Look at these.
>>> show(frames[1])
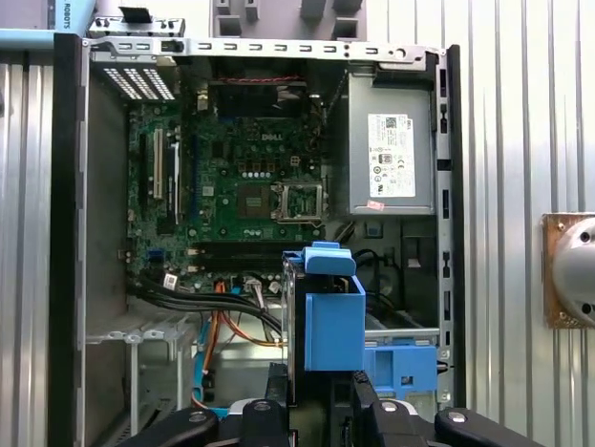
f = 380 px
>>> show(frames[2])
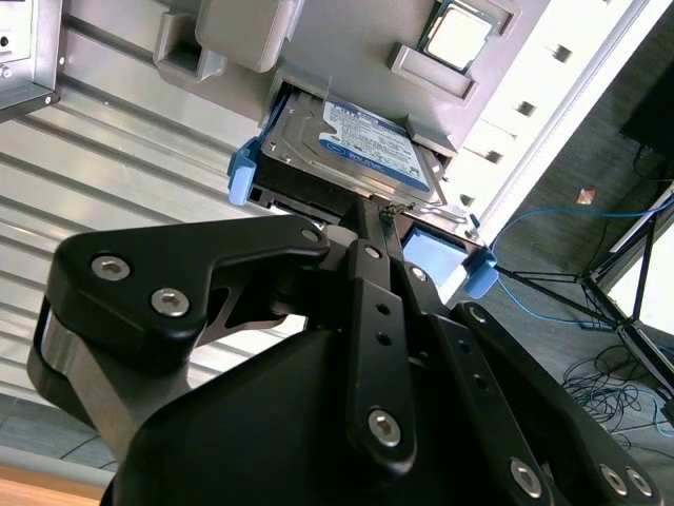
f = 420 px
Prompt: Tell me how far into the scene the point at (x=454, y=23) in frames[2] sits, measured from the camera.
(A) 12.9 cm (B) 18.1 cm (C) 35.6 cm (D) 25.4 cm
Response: D

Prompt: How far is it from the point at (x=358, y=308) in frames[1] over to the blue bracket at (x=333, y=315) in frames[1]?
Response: 0.9 cm.

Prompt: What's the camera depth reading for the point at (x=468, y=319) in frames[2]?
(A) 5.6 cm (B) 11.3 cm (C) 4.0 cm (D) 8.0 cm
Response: B

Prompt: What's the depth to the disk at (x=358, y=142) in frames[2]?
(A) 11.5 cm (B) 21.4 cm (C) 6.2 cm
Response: B

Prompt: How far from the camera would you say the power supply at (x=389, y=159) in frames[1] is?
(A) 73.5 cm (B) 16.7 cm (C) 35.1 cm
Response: C

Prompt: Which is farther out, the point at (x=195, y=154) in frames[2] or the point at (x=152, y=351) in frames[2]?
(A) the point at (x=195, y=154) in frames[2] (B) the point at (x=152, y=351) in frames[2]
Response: A

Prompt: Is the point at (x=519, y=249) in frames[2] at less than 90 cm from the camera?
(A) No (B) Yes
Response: A

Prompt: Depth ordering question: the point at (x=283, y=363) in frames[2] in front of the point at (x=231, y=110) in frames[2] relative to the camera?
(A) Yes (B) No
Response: A

